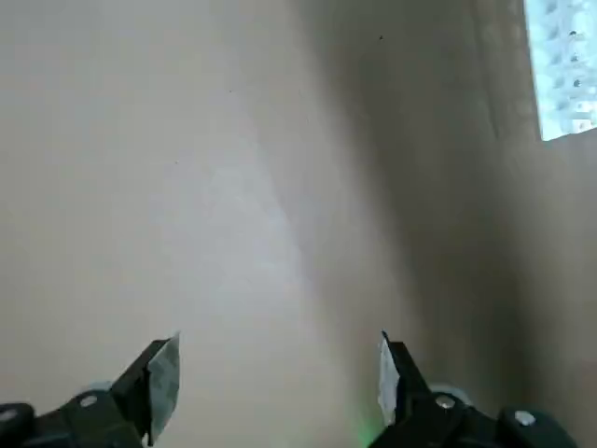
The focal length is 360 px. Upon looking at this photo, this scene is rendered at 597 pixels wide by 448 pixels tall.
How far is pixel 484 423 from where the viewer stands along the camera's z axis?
95mm

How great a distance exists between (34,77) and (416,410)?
554 millimetres

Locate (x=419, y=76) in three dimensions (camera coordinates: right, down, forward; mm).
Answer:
(146, -188, 442)

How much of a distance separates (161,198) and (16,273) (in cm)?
25.6

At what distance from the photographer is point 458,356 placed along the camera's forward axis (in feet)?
1.873

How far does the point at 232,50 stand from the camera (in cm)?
43.4

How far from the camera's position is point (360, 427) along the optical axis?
0.619 m

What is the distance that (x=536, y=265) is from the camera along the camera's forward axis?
52.1 centimetres

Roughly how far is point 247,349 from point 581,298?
0.512 meters

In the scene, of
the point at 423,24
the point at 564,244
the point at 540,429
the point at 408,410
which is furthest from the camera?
the point at 564,244

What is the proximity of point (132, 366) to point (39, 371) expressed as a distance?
62.3cm

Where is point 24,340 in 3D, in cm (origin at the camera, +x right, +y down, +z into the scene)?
(-43.4, 17.5, 56.6)

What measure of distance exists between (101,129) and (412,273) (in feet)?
1.533

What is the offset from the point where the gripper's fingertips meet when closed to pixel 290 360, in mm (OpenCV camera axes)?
(-7, 159, 420)

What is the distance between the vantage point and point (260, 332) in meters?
0.559

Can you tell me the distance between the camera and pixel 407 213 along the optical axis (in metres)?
0.498

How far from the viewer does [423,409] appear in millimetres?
93

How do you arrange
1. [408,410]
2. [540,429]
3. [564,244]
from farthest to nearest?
[564,244], [408,410], [540,429]

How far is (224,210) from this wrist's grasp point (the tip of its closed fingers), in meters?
0.363

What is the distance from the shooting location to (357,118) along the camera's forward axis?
45.9 cm

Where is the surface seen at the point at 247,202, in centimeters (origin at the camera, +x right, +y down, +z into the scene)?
(-7.1, -3.7, 49.4)

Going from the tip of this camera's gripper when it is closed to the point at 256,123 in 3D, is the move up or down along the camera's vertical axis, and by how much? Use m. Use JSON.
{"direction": "up", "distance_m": 0.185}

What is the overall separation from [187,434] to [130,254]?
343 millimetres

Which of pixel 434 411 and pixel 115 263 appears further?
pixel 115 263

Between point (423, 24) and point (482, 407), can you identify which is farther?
point (482, 407)

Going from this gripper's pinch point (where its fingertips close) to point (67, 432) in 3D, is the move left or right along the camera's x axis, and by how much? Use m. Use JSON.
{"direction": "left", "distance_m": 0.047}

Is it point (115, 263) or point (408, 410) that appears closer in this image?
point (408, 410)
